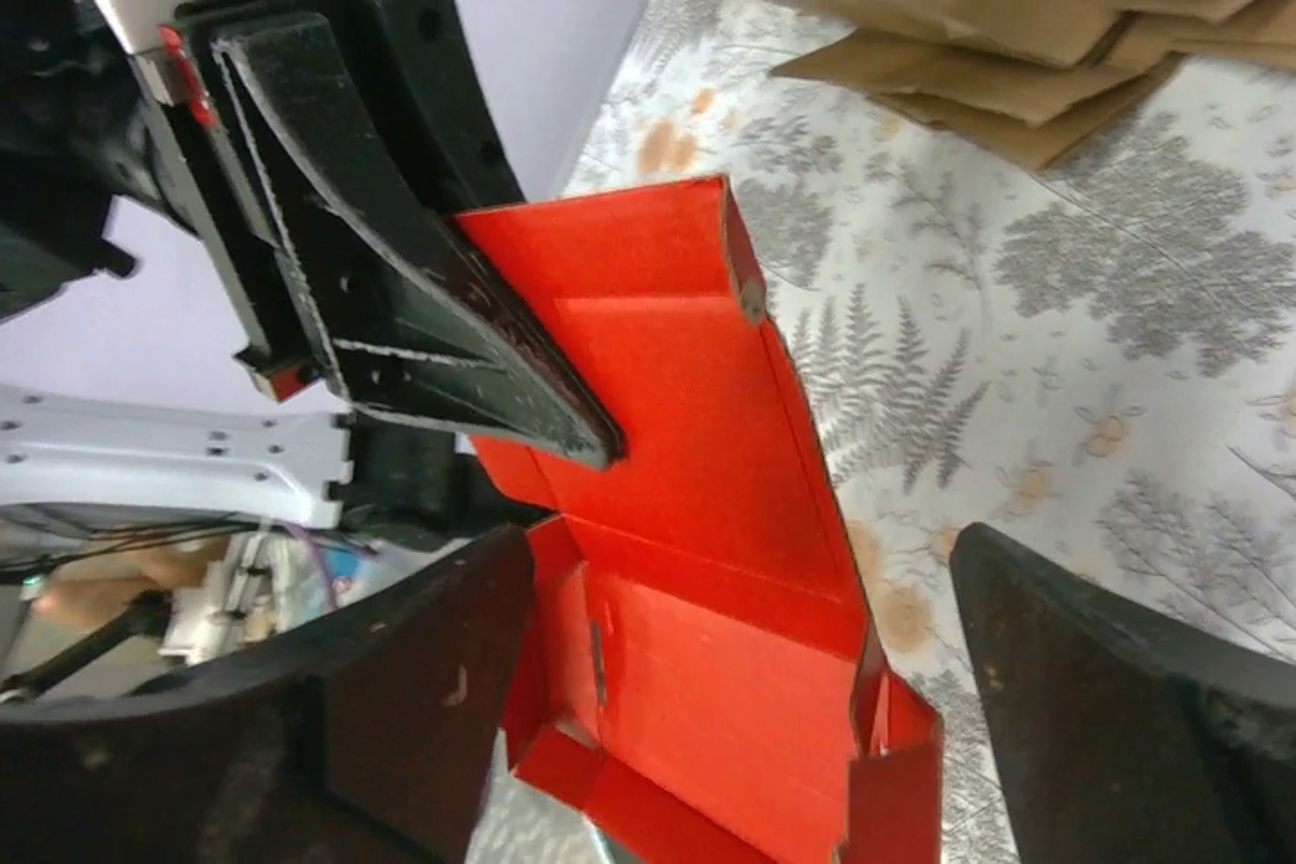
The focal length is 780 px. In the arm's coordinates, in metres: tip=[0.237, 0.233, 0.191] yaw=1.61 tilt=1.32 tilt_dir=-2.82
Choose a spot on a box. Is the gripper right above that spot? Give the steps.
Box: at (713, 666)
Spot straight below the gripper: (857, 556)
Error right in the image ≈ -0.080 m
Error up in the image ≈ -0.021 m
Image right, in the arm's axes = (cos(yaw), sin(yaw)) = (cos(1.61), sin(1.61)) = (-0.039, 0.999)
Image up, in the arm's axes = (-sin(yaw), cos(yaw)) = (-0.999, -0.039)
Move = error right * image right + error up * image up = -0.080 * (-0.039, 0.999) + (-0.021) * (-0.999, -0.039) = (0.024, -0.079) m
New position = tip + move = (0.237, 0.233) + (0.024, -0.079) = (0.261, 0.154) m
Length of the move = sqrt(0.024^2 + (-0.079)^2) = 0.083 m
Lined up (within 0.02 m)? 0.083 >= 0.02, so no
